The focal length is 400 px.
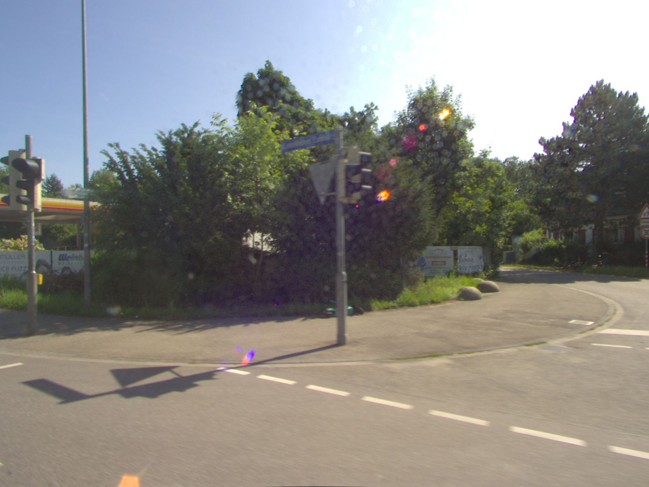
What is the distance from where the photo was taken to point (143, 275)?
10593mm

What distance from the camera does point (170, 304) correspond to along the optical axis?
9379 mm

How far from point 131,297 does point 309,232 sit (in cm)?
510

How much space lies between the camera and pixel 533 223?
70.5m

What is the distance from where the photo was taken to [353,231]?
12141 mm

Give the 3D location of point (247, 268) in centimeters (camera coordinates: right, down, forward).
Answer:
(-226, 72, 1165)

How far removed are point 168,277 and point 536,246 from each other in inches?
1244

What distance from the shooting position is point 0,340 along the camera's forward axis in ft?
22.3

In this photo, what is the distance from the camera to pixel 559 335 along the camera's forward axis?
736 centimetres

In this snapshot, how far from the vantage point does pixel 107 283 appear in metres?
10.6

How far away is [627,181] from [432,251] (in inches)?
522

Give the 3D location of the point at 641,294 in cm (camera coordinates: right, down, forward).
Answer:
(995, 154, 1275)

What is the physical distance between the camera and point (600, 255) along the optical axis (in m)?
26.5

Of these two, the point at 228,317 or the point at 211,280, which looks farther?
the point at 211,280

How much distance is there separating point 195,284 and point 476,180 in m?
14.3

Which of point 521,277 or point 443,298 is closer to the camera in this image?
point 443,298

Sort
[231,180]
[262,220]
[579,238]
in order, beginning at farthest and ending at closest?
[579,238] → [262,220] → [231,180]

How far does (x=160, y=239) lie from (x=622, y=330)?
35.2 feet

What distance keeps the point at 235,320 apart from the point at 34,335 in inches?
148

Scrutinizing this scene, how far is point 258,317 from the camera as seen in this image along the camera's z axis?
9.33 m

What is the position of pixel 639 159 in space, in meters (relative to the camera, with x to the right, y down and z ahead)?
(17.63, -4.52, 22.88)

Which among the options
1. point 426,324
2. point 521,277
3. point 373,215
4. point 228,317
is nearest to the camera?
point 426,324

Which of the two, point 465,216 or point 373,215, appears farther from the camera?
point 465,216
